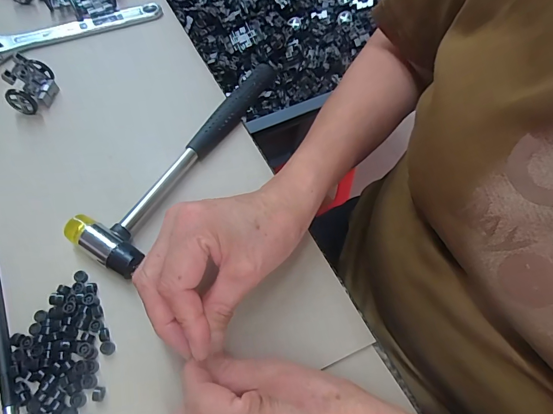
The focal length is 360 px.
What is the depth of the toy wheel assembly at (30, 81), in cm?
34.8
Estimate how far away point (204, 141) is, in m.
0.304
